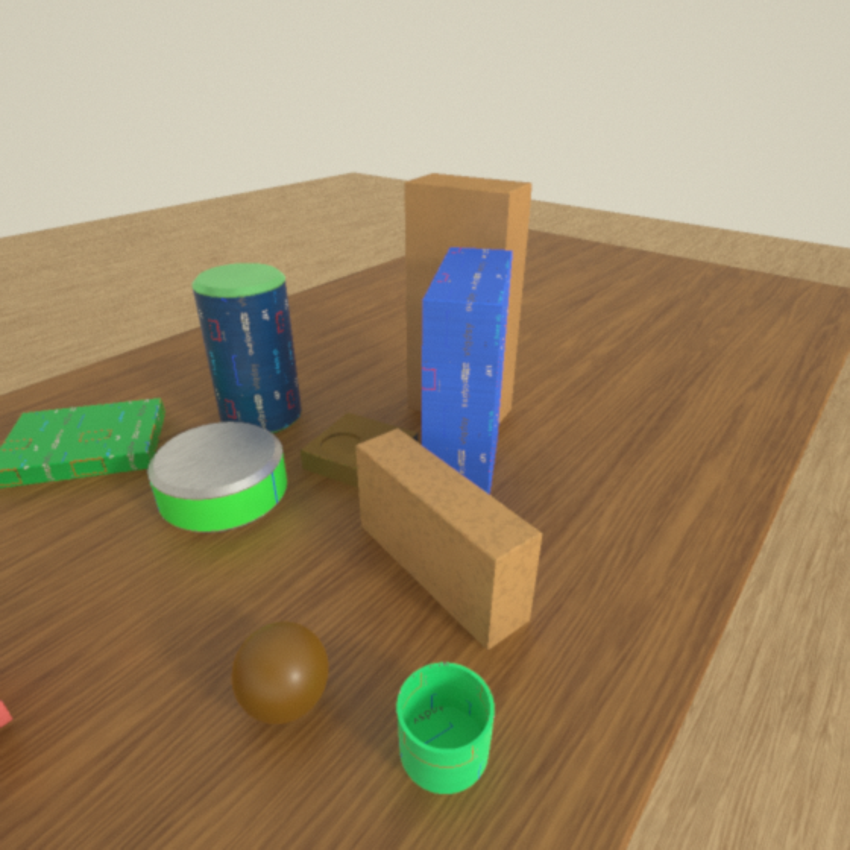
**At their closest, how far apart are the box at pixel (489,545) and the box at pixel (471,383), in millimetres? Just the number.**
6

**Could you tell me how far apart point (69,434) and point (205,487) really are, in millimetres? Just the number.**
162

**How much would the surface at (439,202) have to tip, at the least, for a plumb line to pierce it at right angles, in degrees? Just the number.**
90

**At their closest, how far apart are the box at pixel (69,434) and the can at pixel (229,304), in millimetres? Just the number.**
46

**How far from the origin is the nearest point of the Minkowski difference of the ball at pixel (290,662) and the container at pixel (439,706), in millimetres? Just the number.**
36

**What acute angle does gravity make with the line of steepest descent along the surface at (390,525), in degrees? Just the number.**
0

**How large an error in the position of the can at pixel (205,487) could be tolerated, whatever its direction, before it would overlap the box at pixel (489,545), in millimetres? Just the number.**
60

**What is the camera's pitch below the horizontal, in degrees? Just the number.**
32

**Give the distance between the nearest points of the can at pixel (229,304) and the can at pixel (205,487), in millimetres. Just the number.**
26

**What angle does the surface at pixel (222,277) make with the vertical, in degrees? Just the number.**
90

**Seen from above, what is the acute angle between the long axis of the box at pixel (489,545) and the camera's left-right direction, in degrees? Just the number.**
52

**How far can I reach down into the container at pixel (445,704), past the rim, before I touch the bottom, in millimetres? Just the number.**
29

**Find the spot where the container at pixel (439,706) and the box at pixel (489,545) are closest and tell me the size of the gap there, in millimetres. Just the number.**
35

